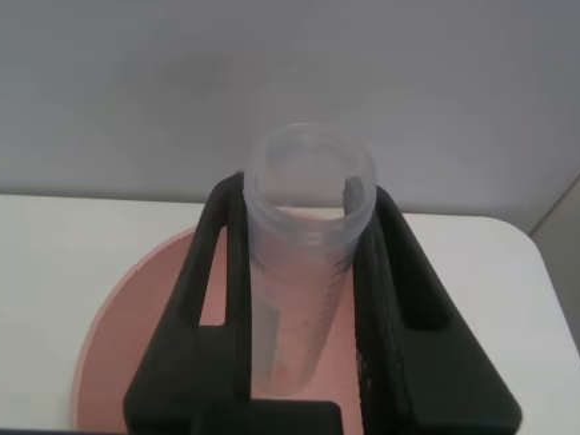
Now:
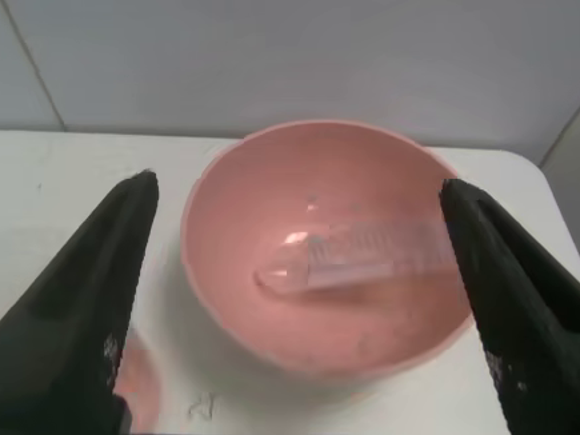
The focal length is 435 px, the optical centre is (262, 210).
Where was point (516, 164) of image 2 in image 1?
[503, 231]
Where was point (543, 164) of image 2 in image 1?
[534, 232]
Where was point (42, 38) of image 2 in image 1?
out of view
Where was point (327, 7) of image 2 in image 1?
[277, 67]
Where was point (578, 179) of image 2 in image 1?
[575, 245]
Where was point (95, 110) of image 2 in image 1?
[18, 170]
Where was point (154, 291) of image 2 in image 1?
[68, 412]
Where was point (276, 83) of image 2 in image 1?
[225, 146]
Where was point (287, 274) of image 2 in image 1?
hidden
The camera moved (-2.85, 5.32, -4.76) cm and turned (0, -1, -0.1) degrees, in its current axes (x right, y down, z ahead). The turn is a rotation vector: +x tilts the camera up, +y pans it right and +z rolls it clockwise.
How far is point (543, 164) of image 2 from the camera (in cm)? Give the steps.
Same point in image 1: (534, 232)
Lens distortion: small
With the camera's turn undone = (534, 232) rotated by (0, 1, 0.1) degrees = (545, 233)
Parallax in y = 233 − 164 = 69 px
Pixels from centre = 233 − 210 = 23 px
Depth = (focal length × move down − pixels from centre × move ahead) / parallax = (435 × 5.32 − 23 × (-4.76)) / 69 = (2314.2 − (-109.48)) / 69 = 2423.68 / 69 = 35.1 cm
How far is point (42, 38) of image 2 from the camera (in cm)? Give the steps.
Same point in image 1: out of view, so can't triangulate
Depth ≈ 29.9 cm
